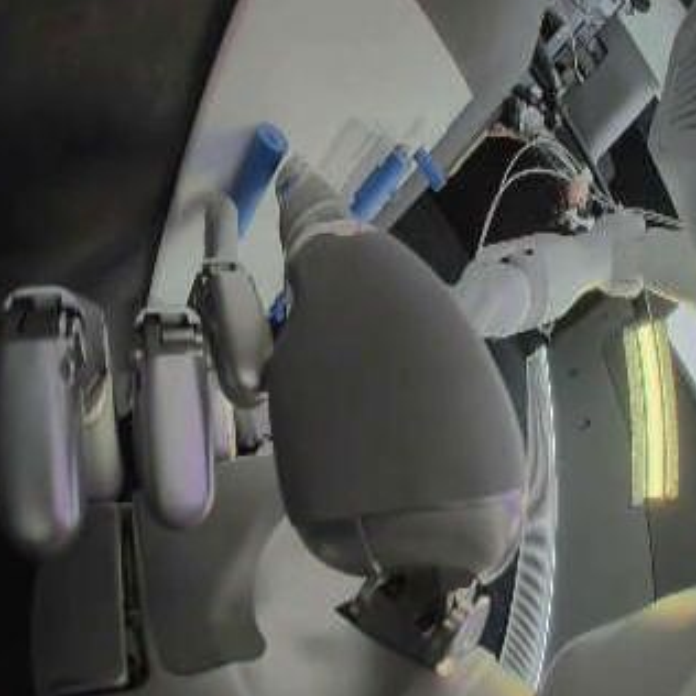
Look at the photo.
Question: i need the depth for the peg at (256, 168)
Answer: roughly 10.4 cm

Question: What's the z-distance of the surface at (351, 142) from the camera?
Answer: roughly 16.5 cm

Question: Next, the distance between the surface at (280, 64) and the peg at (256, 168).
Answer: roughly 3.5 cm

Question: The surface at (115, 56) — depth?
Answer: roughly 4.2 cm

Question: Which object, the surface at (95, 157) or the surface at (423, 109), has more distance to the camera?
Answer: the surface at (423, 109)

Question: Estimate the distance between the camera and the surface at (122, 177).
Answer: roughly 7.3 cm

